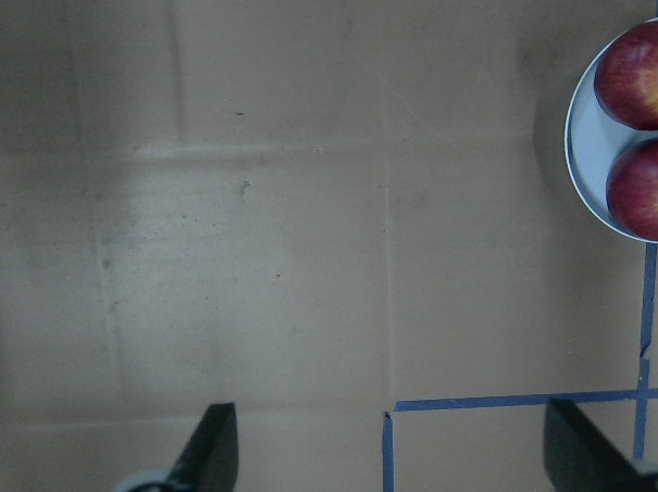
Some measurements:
Question: Starting from the centre of the picture, which direction leads toward the plate at x=595, y=138, right or left?
Answer: right

Question: In a vertically flipped version of this photo, is the plate at x=595, y=138 on the right or left?
Answer: right

Question: From the viewpoint of someone looking back toward the camera, is the apple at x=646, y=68 on their right or left?
Answer: left

Question: Camera's-eye view: which sideways move, right or left, would carry the gripper clear of the apple?
Answer: left

